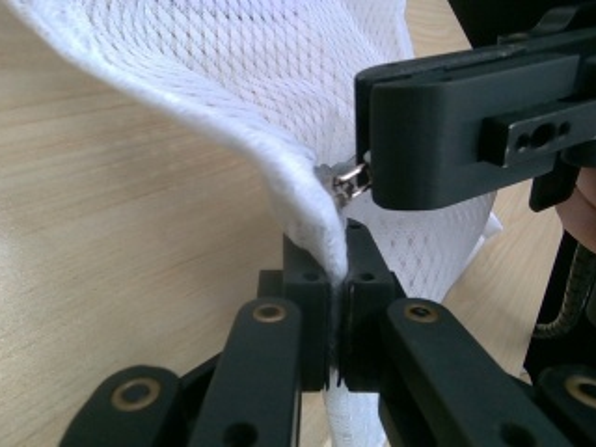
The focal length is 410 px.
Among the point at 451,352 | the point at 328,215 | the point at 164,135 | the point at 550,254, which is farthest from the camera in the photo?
the point at 550,254

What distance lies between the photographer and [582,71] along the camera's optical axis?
0.080 meters

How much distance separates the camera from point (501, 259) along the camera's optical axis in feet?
1.080

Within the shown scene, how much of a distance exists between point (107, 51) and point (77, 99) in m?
0.029

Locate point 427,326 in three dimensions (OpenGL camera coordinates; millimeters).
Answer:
(22, -17, -69)

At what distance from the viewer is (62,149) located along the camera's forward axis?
116 mm

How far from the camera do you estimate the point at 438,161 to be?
0.076m

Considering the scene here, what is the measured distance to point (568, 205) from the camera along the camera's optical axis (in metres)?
0.148

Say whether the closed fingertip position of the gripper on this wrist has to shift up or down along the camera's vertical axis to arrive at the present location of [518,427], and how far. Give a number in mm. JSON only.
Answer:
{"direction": "down", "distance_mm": 17}

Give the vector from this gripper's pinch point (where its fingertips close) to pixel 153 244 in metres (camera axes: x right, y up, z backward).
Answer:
(-0.051, 0.001, -0.013)

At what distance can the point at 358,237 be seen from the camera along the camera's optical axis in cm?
10.0

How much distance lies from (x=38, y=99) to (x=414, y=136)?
108mm

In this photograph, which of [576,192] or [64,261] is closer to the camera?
[64,261]

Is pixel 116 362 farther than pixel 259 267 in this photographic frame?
No

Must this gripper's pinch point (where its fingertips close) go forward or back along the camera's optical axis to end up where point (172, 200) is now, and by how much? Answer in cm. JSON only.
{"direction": "forward", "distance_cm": 2.2}

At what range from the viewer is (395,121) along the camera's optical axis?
0.075 meters

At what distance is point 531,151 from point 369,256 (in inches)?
1.47

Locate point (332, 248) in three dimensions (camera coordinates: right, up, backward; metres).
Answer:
(0.007, -0.006, -0.089)

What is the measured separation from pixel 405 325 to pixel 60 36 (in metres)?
0.099

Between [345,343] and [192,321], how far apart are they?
6.3 cm

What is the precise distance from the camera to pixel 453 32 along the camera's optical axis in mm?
443

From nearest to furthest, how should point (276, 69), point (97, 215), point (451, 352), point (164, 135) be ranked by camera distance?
point (451, 352)
point (97, 215)
point (164, 135)
point (276, 69)

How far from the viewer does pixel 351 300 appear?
8.0cm

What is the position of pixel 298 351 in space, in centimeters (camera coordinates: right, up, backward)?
(0.0, -2.0, -6.3)

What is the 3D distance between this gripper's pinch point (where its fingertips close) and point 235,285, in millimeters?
43

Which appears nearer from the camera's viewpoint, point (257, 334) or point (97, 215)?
point (257, 334)

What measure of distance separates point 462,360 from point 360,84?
0.055 m
